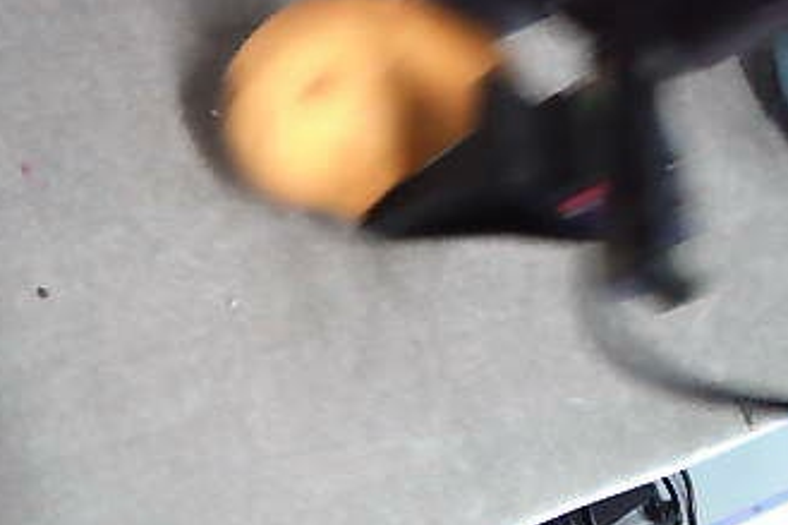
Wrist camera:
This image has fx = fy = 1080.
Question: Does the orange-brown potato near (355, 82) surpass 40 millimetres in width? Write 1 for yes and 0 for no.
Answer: 1

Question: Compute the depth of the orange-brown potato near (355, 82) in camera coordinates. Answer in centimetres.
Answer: 29.5 centimetres, roughly.

